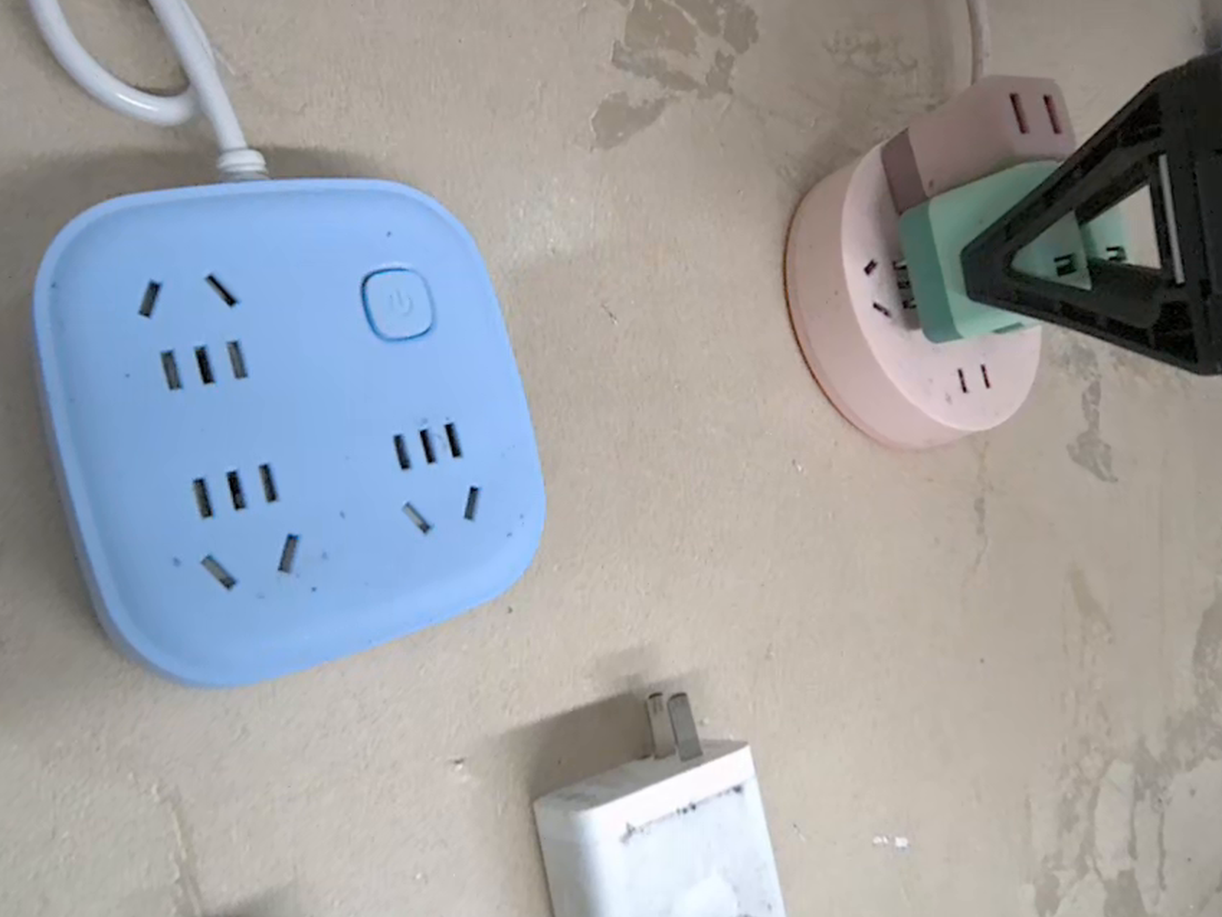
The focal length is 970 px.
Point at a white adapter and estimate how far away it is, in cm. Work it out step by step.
Location: (661, 865)
Edges: (553, 901), (773, 855)
Apparent span = √((773 − 553)² + (901 − 855)²) = 225 px
True span ≈ 5.6 cm
Depth = focal length × true span ÷ apparent span = 970 × 5.6 ÷ 225 = 24.1 cm
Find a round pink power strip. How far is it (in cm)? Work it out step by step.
Location: (920, 392)
Edges: (795, 215), (992, 426)
Apparent span = √((992 − 795)² + (426 − 215)²) = 289 px
True span ≈ 9.5 cm
Depth = focal length × true span ÷ apparent span = 970 × 9.5 ÷ 289 = 31.9 cm
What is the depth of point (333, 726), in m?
0.23
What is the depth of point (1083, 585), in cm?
39.3
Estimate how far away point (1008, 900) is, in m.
0.34
